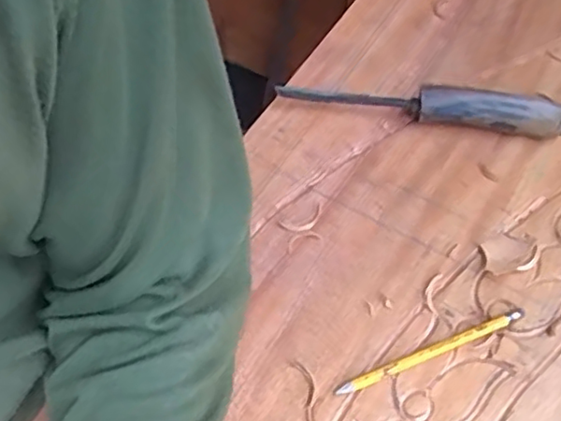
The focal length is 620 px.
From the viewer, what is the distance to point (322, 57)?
0.59 metres

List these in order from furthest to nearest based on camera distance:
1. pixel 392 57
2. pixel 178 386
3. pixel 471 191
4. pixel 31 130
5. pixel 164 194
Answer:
pixel 392 57 > pixel 471 191 > pixel 178 386 > pixel 164 194 > pixel 31 130

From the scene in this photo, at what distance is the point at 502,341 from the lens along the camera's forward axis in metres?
0.43

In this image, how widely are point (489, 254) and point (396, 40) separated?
24.2 cm

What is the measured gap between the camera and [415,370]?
16.64 inches

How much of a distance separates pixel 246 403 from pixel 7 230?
8.46 inches

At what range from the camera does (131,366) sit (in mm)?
323

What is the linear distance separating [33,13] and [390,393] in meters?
0.33

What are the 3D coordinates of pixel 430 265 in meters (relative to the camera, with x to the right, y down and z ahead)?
(0.114, 0.041, 0.469)

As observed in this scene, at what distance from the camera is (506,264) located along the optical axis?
460mm

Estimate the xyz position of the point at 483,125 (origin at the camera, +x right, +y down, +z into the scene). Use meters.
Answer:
(0.174, -0.072, 0.529)

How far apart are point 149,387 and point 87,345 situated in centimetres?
4.3

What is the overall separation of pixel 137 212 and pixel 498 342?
276mm

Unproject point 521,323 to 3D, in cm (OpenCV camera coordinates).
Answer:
(17.1, 8.0, 44.0)

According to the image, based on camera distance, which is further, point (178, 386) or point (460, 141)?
point (460, 141)

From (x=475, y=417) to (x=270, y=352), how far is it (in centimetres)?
14.3

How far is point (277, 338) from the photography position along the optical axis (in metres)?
0.44

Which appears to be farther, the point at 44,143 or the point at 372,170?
the point at 372,170

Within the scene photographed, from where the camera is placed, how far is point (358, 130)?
1.776 ft

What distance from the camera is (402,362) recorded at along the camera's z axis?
1.371 feet

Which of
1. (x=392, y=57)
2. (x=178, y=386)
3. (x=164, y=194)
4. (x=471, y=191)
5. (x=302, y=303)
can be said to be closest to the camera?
(x=164, y=194)

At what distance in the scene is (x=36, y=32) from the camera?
0.650ft

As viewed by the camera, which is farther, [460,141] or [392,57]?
[392,57]
